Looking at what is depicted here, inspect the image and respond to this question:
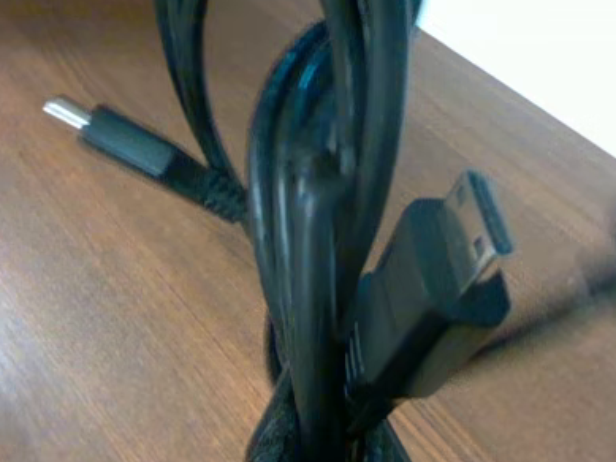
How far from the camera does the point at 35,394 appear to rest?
0.402 meters

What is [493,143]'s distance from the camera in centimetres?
59.1

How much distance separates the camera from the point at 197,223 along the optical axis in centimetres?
50.4

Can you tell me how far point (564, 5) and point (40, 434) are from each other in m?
0.640

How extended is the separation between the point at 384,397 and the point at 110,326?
15.86 inches

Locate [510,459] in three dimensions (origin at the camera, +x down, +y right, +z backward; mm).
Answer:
(178, 158, -384)

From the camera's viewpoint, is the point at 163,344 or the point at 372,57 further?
the point at 163,344

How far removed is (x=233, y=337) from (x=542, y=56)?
0.481 metres

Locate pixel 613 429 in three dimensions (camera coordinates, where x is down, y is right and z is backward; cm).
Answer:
(16.3, 25.1, -39.9)

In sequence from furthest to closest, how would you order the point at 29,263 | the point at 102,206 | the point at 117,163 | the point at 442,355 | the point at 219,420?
the point at 117,163, the point at 102,206, the point at 29,263, the point at 219,420, the point at 442,355

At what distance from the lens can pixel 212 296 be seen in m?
0.458

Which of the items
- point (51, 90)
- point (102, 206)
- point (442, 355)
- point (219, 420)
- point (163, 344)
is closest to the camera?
point (442, 355)

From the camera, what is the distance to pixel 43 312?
44.3 cm

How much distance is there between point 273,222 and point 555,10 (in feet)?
1.967

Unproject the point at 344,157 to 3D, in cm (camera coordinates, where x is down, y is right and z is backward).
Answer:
(-1.1, 0.6, -8.1)

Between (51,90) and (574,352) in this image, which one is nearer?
(574,352)

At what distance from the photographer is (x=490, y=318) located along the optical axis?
0.216 ft

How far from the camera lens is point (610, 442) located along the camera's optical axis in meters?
0.393

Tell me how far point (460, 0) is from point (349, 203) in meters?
0.663

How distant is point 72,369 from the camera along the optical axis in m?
0.415

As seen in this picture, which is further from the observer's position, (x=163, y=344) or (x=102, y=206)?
(x=102, y=206)

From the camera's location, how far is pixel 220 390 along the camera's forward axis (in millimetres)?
409
